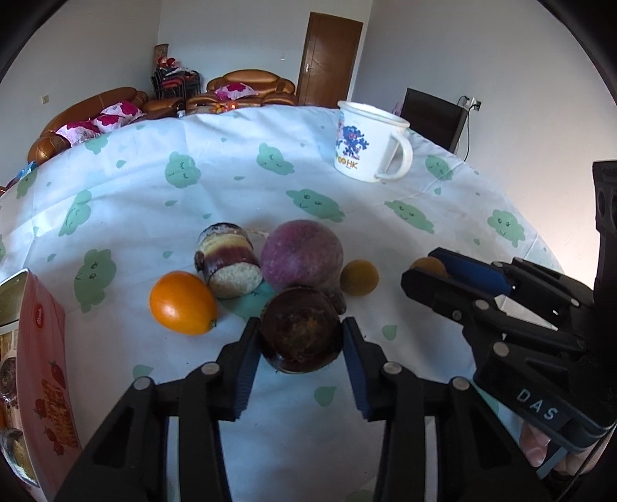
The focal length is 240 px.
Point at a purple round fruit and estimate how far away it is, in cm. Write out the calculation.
Position in the image: (301, 255)
Edge pixels: (262, 248), (342, 267)
Apparent size = √((342 - 262)² + (267 - 248)²) = 82 px
Physical size ≈ 4.6 cm
Distance = focal length × physical size / apparent size = 240 × 4.6 / 82 = 13.5 cm
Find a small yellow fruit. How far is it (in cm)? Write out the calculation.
Position in the image: (359, 277)
Edge pixels: (359, 259), (359, 296)
Apparent size = 296 - 259 = 37 px
Physical size ≈ 2.5 cm
Distance = focal length × physical size / apparent size = 240 × 2.5 / 37 = 16.2 cm
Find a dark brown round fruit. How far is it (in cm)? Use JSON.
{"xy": [301, 340], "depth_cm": 10.1}
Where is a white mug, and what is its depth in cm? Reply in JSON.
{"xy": [366, 147], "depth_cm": 25.9}
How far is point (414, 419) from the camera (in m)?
0.05
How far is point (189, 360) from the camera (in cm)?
11.4
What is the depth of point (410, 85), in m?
1.68
